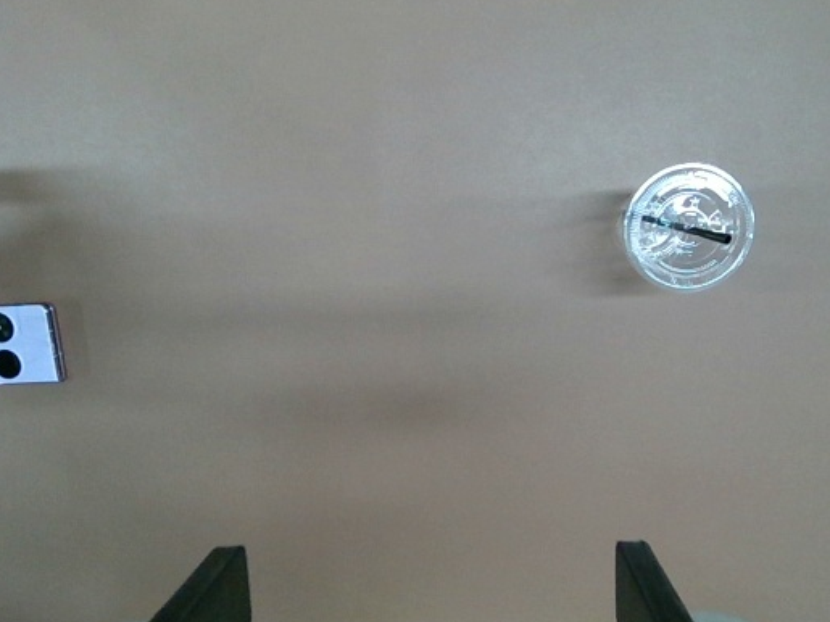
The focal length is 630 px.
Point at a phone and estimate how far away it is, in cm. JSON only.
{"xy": [21, 332], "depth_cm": 64.7}
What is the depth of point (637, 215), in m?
0.544
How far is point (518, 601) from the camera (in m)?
0.694
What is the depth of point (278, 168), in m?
0.624
